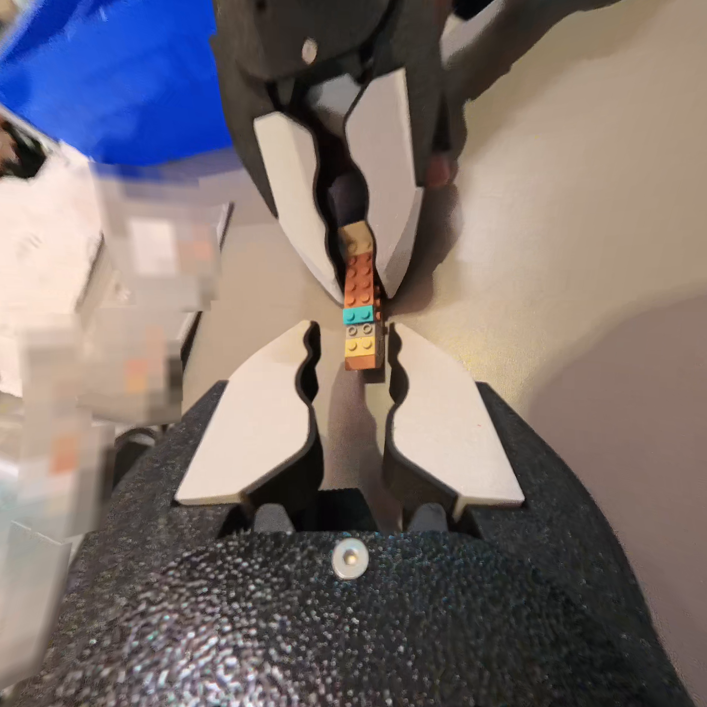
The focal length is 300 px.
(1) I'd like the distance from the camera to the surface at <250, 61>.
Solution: Its depth is about 4.8in.
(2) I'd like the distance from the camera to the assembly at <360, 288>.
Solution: Its depth is about 6.2in.
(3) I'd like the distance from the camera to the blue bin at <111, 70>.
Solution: Its depth is about 8.8in.
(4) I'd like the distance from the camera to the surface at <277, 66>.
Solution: Its depth is about 4.7in.
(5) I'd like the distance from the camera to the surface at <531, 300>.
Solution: Its depth is about 5.7in.
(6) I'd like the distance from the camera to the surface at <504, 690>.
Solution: Its depth is about 1.5in.
